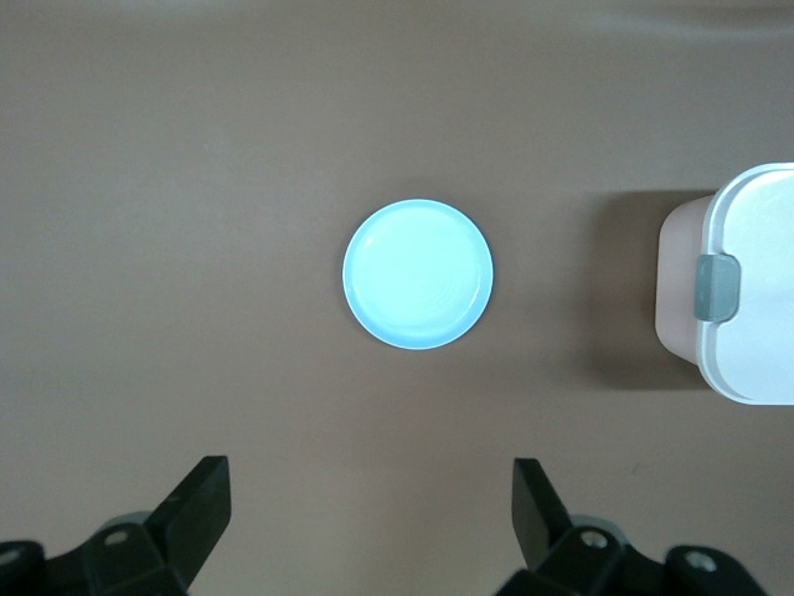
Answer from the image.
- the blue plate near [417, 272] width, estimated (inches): 7
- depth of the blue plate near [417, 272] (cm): 61
